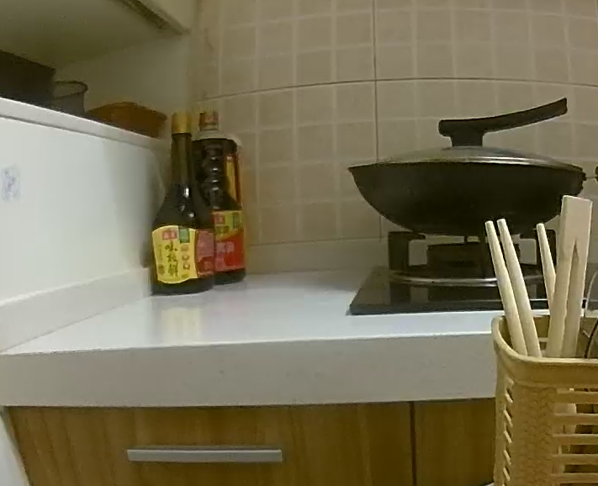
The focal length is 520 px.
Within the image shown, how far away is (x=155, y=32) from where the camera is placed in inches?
37.96

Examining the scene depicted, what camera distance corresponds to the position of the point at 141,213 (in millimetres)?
796

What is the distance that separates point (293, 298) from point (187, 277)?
0.21 meters

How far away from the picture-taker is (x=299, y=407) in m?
0.39

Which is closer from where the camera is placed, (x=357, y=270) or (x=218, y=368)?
(x=218, y=368)

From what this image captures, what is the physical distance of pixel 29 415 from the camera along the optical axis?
0.44 metres

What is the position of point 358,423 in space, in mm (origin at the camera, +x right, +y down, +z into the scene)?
(44, 139, 379)

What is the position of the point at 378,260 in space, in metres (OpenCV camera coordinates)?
(0.147, 0.032, 0.955)

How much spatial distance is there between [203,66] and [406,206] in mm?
609

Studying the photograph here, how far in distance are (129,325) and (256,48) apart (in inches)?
26.38

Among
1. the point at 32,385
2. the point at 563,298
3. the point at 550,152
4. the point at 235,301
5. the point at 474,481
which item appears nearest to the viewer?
the point at 563,298

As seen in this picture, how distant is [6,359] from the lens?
43.2cm

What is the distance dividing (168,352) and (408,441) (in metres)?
0.20

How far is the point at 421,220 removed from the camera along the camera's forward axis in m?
0.62

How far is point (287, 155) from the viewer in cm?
98.2

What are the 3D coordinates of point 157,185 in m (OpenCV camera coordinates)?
(-0.240, -0.104, 0.853)

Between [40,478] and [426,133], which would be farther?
[426,133]

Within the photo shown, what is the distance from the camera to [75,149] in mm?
626

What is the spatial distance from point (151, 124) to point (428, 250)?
0.54m

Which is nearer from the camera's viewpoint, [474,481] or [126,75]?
[474,481]

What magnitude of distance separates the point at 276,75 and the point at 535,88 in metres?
0.49

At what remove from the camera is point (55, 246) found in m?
0.58

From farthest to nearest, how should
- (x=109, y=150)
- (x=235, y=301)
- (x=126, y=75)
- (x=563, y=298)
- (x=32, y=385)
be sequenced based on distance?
(x=126, y=75) > (x=109, y=150) > (x=235, y=301) > (x=32, y=385) > (x=563, y=298)
